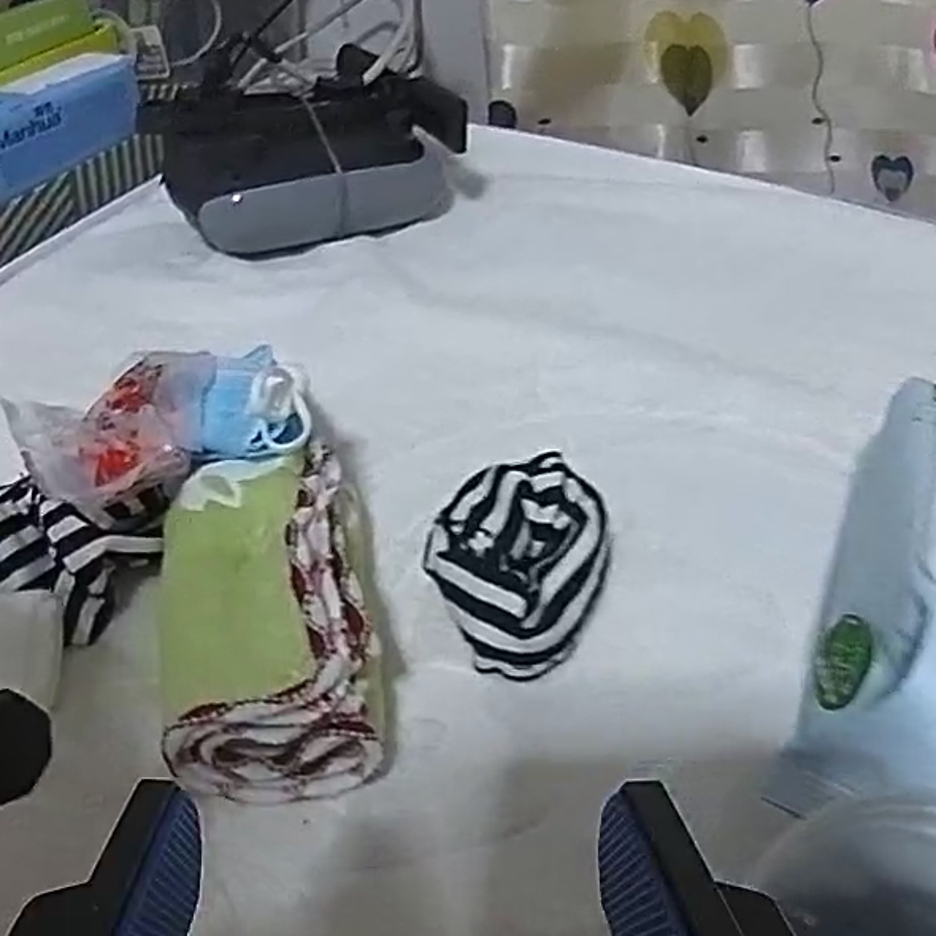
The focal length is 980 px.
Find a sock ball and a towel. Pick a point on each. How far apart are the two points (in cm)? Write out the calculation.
Sock ball: at (521, 563), depth ~ 26.2 cm
Towel: at (272, 632), depth ~ 22.6 cm
Offset in the image plane ~ 6.5 cm
Depth offset = 26.2 - 22.6 = 3.6 cm
Distance = sqrt(offset in the image plane**2 + depth offset**2) = sqrt(6.5**2 + 3.6**2) = 7.4 cm
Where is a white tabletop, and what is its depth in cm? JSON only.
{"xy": [717, 322], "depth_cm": 38.5}
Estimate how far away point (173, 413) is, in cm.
28.6
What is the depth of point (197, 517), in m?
0.273
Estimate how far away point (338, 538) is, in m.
0.256
